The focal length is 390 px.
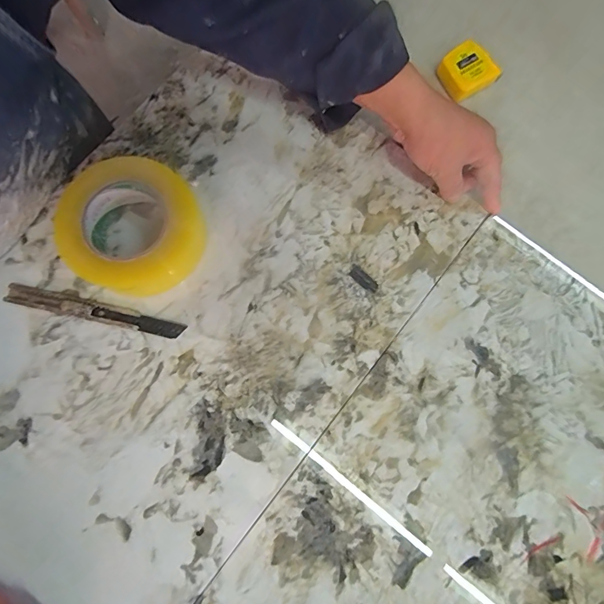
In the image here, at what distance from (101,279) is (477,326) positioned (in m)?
0.380

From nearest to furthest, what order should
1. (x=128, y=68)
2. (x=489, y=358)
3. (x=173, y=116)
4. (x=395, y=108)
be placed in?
(x=395, y=108)
(x=489, y=358)
(x=173, y=116)
(x=128, y=68)

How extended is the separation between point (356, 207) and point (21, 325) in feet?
1.221

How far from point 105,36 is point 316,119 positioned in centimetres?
152.9

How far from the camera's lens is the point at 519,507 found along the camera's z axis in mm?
373

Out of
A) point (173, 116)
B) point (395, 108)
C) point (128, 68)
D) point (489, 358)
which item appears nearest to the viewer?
point (395, 108)

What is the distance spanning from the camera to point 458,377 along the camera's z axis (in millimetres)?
398

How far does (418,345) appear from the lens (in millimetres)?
403

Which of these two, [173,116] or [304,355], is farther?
[173,116]

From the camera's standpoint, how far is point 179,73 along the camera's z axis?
0.470 m

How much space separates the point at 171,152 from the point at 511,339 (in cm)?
42.7

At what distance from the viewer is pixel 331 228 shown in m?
0.429

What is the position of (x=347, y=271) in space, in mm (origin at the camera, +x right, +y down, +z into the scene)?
(49, -33, 420)

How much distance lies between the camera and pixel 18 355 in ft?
1.325

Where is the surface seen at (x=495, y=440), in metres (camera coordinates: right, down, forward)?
(0.193, 0.138, 0.386)

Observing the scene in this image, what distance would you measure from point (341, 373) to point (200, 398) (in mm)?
143

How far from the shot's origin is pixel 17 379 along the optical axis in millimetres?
399

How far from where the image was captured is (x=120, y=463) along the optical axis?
1.254ft

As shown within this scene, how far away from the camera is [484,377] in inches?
15.66

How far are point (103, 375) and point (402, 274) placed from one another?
1.063ft

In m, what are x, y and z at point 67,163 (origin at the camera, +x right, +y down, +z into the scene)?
(-0.264, -0.157, 0.448)

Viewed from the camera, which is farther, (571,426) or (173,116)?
(173,116)

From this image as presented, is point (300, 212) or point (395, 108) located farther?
point (300, 212)
